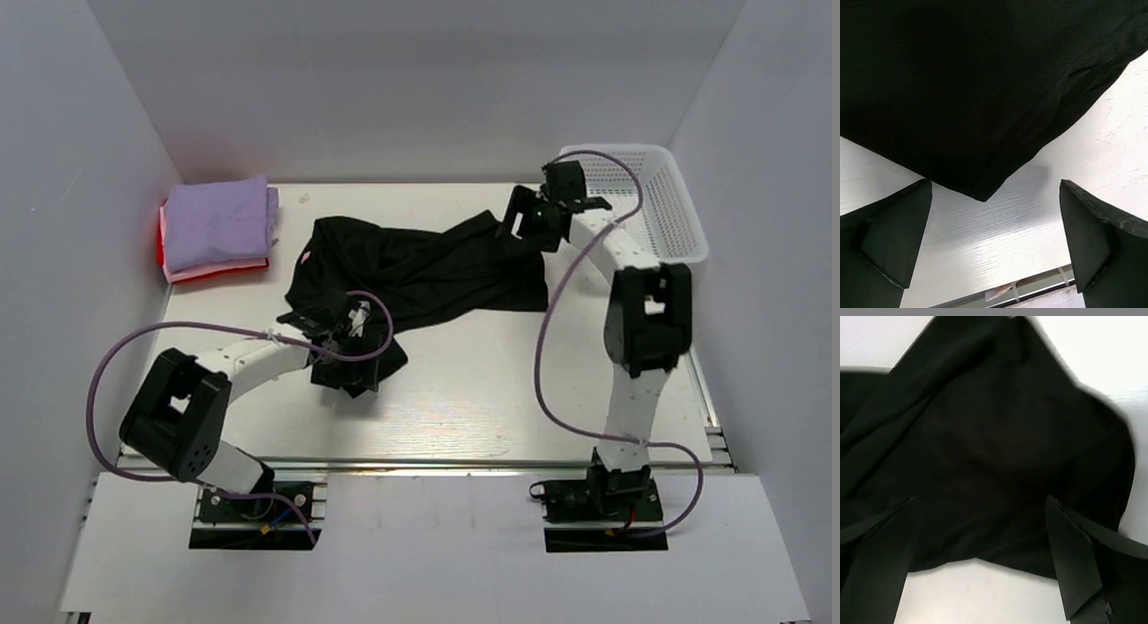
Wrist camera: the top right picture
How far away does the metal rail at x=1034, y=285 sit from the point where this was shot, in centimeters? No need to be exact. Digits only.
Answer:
25
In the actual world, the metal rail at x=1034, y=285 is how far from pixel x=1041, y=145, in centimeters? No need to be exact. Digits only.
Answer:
17
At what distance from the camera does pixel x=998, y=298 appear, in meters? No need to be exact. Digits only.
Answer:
0.25
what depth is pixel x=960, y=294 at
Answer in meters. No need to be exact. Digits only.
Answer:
0.23
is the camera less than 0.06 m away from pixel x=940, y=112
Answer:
Nope
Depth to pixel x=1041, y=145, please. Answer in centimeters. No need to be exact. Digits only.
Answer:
15
